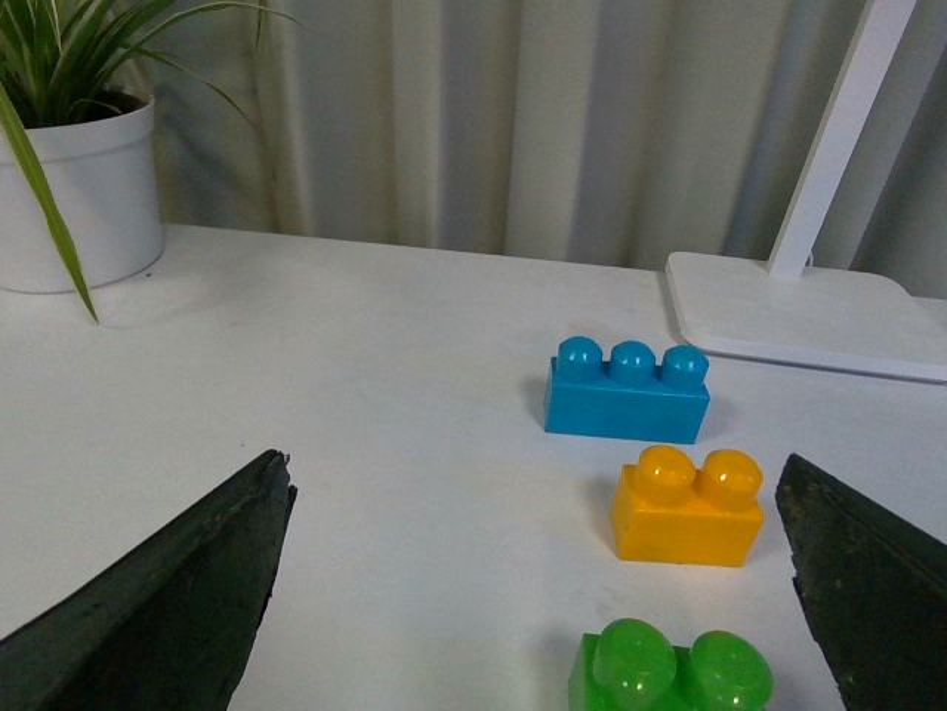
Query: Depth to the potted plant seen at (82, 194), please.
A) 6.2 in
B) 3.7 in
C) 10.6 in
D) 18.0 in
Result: D
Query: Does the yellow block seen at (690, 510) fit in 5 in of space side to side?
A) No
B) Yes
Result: B
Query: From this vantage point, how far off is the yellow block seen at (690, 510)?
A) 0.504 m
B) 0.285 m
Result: B
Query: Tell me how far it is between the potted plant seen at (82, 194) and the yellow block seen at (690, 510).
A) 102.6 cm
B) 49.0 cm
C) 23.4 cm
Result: B
